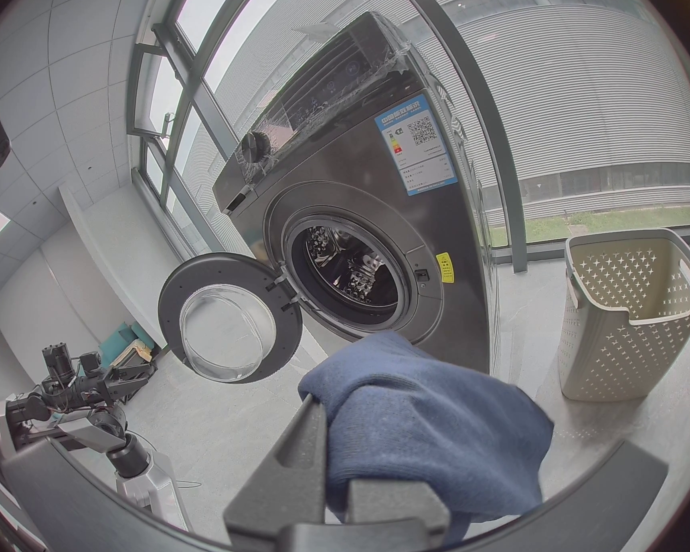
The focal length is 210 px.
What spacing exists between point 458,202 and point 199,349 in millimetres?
742

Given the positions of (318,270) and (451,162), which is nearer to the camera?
(451,162)

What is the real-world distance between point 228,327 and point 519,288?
1.091 m

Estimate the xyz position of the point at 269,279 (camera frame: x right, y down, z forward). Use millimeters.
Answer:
(-207, 10, 551)

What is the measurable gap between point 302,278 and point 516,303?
806mm

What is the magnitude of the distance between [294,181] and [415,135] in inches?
8.67

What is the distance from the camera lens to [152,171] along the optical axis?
236.4 cm

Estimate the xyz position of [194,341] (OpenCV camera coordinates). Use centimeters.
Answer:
(-46.0, 20.2, 52.8)

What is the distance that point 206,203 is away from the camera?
2.118 meters

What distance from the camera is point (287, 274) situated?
582mm

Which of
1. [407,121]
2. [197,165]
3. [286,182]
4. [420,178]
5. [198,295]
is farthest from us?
[197,165]

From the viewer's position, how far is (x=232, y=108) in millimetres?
1117

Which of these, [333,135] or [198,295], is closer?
[333,135]

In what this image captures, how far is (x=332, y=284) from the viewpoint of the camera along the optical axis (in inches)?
25.19

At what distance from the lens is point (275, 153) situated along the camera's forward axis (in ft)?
1.035

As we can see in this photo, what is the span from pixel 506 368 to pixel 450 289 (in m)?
0.471

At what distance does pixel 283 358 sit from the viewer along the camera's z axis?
0.637 metres

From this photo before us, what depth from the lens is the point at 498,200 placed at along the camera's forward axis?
75.8 centimetres

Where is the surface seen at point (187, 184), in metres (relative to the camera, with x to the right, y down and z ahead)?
(-1.974, -1.180, 2.086)

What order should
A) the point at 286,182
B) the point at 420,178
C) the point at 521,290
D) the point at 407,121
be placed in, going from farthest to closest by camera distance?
the point at 521,290, the point at 286,182, the point at 420,178, the point at 407,121

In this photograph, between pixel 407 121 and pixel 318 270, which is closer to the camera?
pixel 407 121

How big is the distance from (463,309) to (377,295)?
0.344 metres

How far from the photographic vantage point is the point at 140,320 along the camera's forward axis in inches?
87.13
